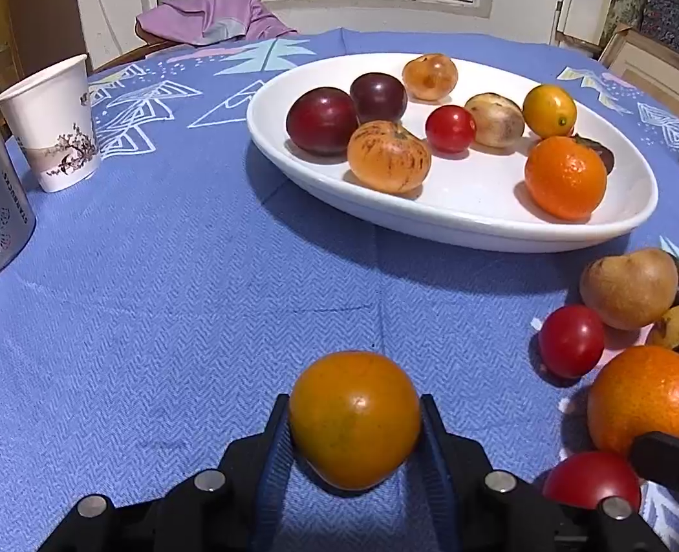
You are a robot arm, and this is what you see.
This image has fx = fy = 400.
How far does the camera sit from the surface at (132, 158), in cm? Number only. 24.9
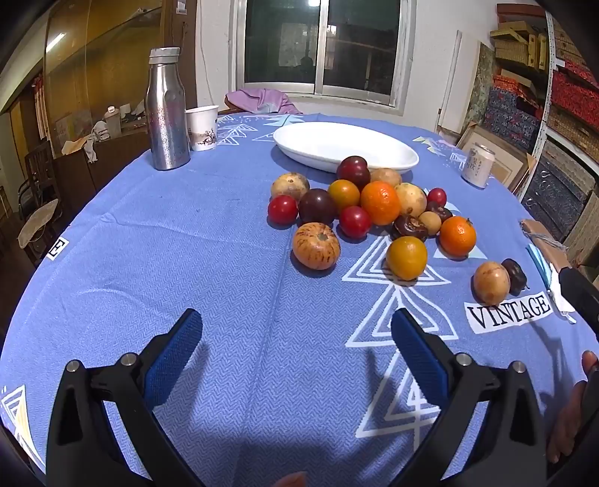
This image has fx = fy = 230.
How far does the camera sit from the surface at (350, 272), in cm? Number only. 19.3
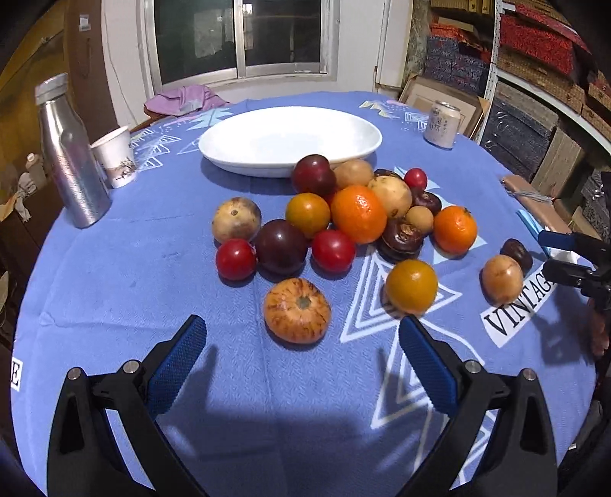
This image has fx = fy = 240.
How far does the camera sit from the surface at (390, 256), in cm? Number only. 19.1
